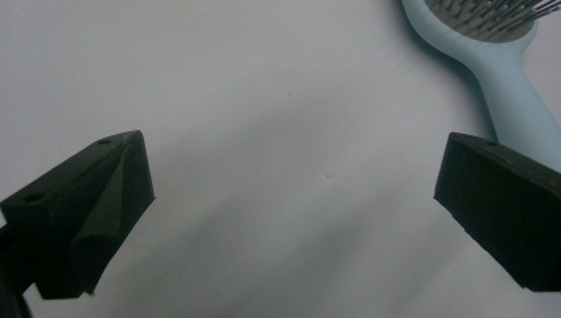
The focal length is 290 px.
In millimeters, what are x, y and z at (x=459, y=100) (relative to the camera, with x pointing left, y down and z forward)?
(-96, -32, 153)

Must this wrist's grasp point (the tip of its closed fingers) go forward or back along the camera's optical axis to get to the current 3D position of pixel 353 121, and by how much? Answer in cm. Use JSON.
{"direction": "forward", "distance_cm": 3.5}

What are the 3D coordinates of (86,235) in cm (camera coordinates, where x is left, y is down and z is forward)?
(4.1, 1.6, 6.1)

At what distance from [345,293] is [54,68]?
6.71 inches

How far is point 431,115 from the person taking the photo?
0.483ft

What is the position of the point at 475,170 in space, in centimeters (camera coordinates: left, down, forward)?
(-5.2, 0.3, 7.7)

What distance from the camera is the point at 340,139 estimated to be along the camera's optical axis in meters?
0.138

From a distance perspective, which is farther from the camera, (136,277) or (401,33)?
(401,33)

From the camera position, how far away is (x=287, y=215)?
12.2 centimetres

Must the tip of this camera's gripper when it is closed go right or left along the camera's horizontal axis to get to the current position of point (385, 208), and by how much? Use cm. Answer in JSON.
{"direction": "right", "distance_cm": 4.1}

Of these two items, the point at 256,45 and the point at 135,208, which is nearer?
the point at 135,208

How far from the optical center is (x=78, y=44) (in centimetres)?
14.7

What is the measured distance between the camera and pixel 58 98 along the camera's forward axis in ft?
0.440

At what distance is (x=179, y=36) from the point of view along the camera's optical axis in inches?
6.08

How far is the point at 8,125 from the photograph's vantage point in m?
0.127

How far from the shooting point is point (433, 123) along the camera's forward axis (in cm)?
14.6

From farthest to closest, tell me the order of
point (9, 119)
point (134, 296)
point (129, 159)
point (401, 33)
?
point (401, 33) > point (9, 119) > point (134, 296) > point (129, 159)

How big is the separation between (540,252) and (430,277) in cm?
6.2

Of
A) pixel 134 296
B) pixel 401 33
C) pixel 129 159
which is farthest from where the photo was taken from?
pixel 401 33

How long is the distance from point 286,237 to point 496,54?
13.5 centimetres

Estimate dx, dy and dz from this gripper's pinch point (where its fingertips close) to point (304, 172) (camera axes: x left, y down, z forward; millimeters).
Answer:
(-6, 11, 22)

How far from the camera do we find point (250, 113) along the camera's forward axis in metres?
0.140

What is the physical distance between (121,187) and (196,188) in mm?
50

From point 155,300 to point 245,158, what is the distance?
66 mm

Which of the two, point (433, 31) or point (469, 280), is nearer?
point (469, 280)

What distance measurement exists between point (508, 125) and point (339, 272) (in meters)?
0.102

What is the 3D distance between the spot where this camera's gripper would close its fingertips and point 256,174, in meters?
0.028
